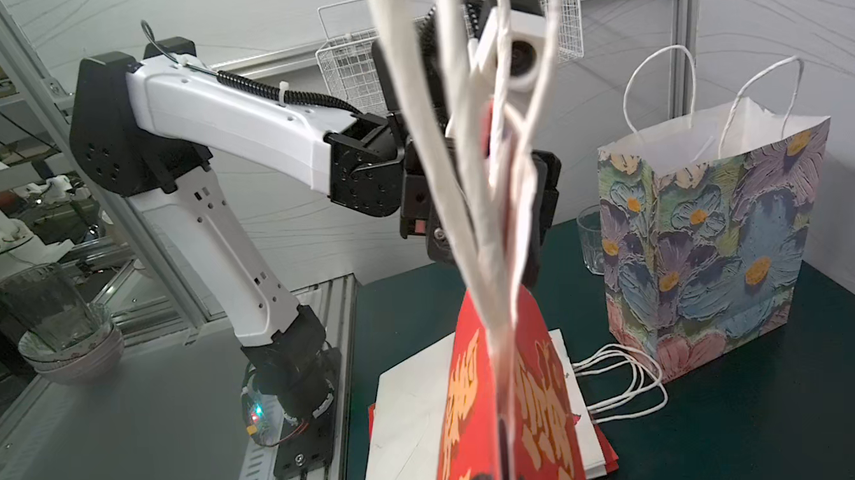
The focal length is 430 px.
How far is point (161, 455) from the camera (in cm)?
58.6
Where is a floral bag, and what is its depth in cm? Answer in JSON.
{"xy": [712, 242], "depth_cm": 46.0}
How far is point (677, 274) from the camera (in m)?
0.466
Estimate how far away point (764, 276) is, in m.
0.520
